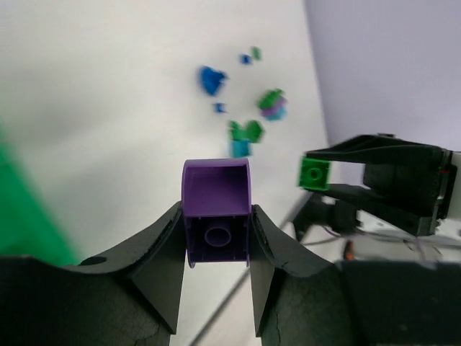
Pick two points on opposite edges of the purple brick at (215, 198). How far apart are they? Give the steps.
Physical size ≈ 5.4 cm
Edges: (214, 159), (218, 261)
Size in pixels = √((218 − 214)² + (261 − 159)²) = 102 px
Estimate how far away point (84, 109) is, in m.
0.31
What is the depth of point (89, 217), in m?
0.31
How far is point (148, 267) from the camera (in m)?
0.07
